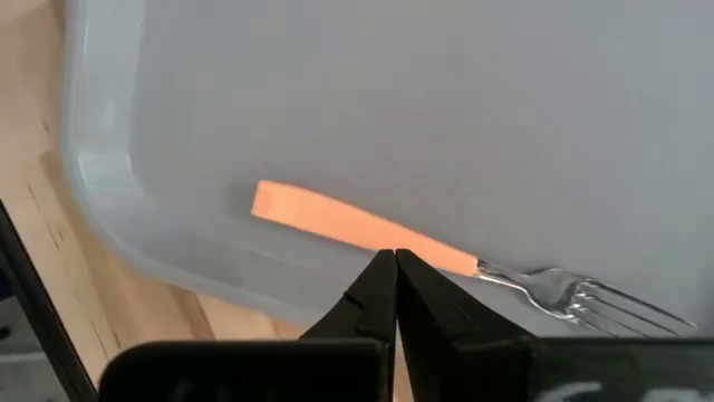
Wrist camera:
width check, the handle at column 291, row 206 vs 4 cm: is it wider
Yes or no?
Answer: no
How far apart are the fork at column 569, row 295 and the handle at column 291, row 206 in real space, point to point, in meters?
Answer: approximately 0.14 m
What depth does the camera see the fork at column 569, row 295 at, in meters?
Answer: approximately 0.18 m
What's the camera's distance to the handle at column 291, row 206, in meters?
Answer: approximately 0.18 m
